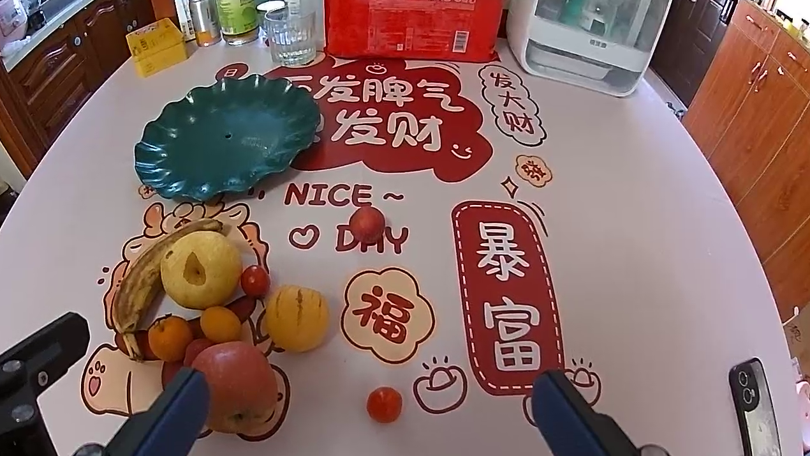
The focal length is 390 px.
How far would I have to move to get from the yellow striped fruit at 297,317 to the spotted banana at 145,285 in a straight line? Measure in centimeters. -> 15.7
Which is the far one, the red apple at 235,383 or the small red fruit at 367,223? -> small red fruit
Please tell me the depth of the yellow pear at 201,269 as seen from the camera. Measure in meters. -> 0.308
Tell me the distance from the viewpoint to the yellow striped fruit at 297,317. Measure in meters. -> 0.280
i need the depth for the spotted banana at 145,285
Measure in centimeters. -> 31.5
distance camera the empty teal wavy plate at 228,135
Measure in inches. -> 18.1
